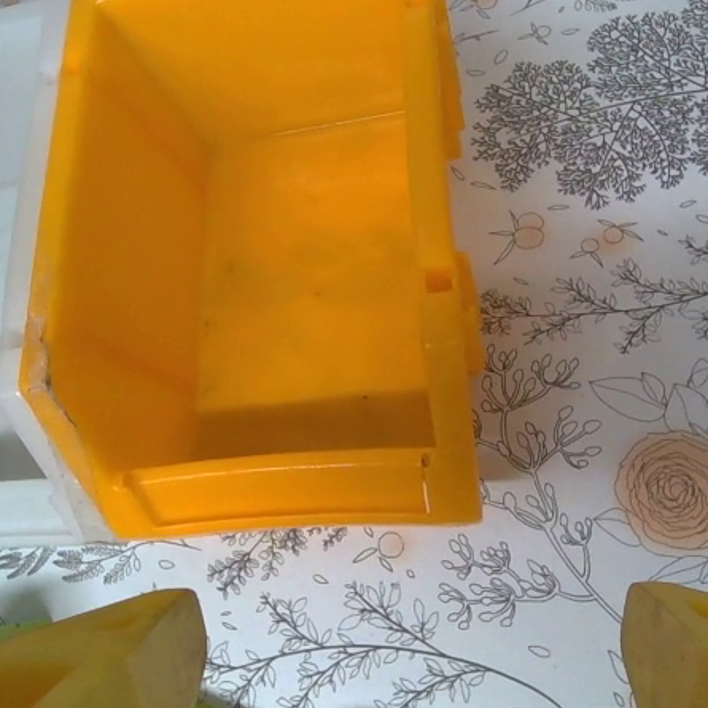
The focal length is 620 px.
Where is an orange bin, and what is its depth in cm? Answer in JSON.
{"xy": [253, 347], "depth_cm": 24.1}
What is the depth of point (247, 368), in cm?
24.0
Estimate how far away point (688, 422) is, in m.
0.20
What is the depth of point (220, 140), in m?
0.26
